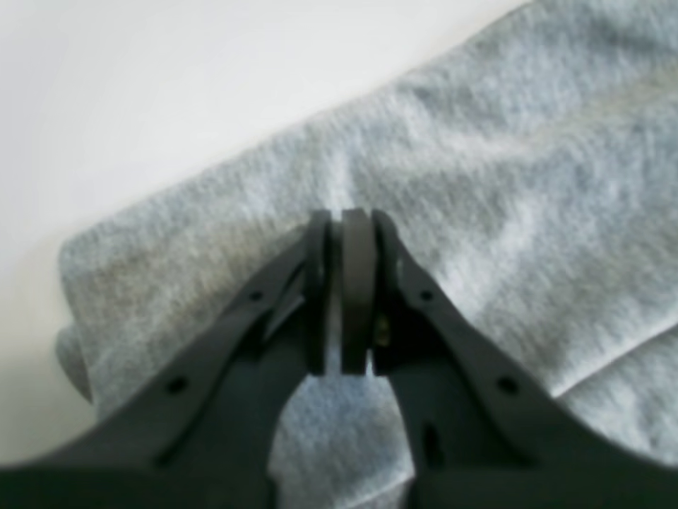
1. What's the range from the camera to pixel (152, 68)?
Roughly 13.8 centimeters from the viewpoint.
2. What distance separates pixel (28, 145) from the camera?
That's 14.9 centimeters.
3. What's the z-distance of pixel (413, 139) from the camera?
Maybe 12.6 centimeters.
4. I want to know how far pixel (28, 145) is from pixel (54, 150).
Roughly 1.2 centimeters.
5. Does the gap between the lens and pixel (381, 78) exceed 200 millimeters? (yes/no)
No
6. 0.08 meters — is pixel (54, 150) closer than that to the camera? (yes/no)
No
